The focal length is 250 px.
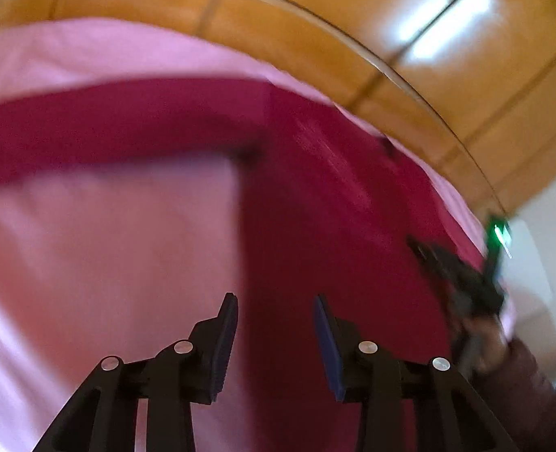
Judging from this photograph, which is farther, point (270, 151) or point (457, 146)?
point (457, 146)

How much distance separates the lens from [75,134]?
6.01 inches

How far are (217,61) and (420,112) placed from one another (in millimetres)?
547

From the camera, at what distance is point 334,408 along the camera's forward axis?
14.2 centimetres

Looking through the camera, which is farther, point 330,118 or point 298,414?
point 330,118

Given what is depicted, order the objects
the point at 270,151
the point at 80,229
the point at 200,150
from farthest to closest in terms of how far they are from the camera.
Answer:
the point at 270,151 → the point at 200,150 → the point at 80,229

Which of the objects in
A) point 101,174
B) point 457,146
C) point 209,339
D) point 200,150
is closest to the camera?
point 209,339

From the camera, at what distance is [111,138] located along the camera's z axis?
0.171 meters

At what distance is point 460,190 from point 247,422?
109.6 centimetres

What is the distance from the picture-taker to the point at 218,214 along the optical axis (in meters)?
0.190

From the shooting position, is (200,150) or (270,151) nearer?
(200,150)

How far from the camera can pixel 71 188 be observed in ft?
0.444

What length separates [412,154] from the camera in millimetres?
632

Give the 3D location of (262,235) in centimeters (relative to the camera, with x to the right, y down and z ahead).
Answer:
(-1.2, 0.7, 19.7)

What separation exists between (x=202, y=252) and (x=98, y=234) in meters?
0.075

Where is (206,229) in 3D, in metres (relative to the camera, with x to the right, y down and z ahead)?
(-0.052, 0.003, 0.178)

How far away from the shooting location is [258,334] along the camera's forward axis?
15.2 centimetres

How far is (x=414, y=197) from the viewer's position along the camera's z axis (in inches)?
16.24

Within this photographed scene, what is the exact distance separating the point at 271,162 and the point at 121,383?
225mm

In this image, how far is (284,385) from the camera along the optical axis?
0.139 meters

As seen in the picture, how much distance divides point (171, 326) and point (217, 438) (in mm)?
74

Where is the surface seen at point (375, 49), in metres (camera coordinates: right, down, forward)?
(0.222, -0.405, 0.436)

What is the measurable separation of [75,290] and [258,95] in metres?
0.294
